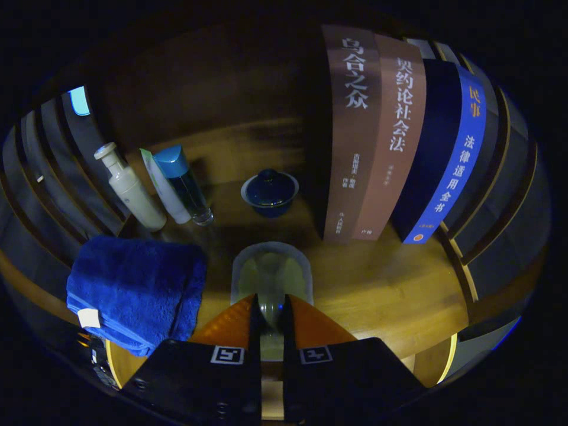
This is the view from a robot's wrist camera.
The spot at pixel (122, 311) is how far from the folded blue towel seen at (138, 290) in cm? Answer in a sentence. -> Measured in 3D, the distance from the folded blue towel seen at (138, 290) to the spot at pixel (122, 311) is 3.6 cm.
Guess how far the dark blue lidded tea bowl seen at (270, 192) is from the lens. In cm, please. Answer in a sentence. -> The dark blue lidded tea bowl seen at (270, 192) is at a depth of 23.6 cm.
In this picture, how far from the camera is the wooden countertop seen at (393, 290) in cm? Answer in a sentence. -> The wooden countertop seen at (393, 290) lies at roughly 17.6 cm from the camera.
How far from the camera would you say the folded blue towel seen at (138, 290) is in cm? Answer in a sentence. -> The distance from the camera to the folded blue towel seen at (138, 290) is 13.4 cm.
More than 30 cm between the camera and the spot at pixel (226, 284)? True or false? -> False.
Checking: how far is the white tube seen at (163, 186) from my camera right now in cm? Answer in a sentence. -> The camera sees the white tube seen at (163, 186) at a depth of 22.1 cm.
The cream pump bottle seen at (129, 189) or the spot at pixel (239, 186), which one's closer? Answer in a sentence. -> Between the spot at pixel (239, 186) and the cream pump bottle seen at (129, 189), the one more in the foreground is the cream pump bottle seen at (129, 189).
